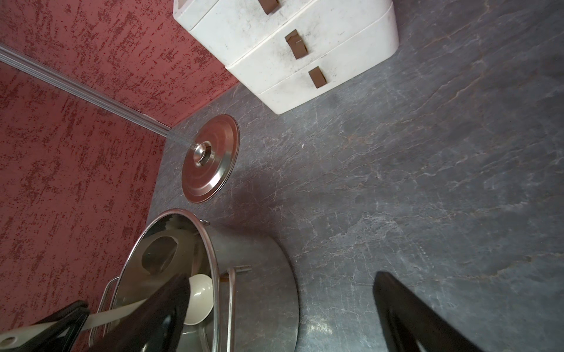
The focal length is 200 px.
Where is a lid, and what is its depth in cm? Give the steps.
Location: (214, 149)
Opposite edges: (188, 200), (233, 119)
Size in the image = √((233 - 188)² + (200 - 119)²) = 93 px
Actual size ≈ 26.0 cm
Distance = focal length · actual size / size in the image = 200 · 26.0 / 93 = 55.9 cm
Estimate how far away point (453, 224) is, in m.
0.23
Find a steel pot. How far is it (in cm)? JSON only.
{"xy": [251, 321], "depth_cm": 22.5}
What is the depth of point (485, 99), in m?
0.25
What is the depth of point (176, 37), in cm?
53.2
